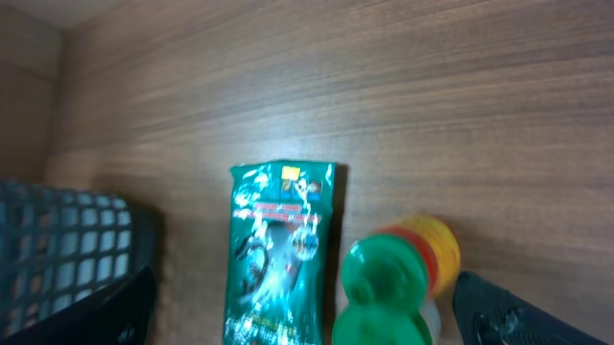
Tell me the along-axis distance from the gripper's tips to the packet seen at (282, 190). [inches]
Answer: 9.0 inches
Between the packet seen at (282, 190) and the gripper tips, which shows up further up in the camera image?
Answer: the packet seen at (282, 190)
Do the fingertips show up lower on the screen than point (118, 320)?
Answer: no
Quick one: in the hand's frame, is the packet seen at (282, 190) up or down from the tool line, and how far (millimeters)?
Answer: down: 88 millimeters
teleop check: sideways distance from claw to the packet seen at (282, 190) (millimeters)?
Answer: left: 25 millimeters
